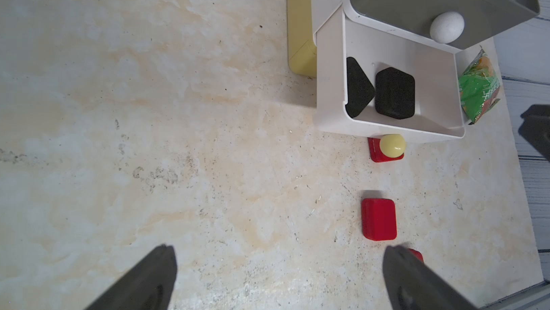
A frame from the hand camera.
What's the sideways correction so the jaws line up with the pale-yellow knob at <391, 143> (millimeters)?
Right by 145 millimetres.

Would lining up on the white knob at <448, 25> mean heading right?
Yes.

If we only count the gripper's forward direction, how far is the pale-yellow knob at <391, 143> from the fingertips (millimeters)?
174 millimetres.

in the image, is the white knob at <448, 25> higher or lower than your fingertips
Higher.

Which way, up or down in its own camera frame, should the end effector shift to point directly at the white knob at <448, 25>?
Up.

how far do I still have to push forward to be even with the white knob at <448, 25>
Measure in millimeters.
180 millimetres.

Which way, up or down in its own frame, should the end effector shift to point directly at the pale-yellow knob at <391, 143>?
Down.

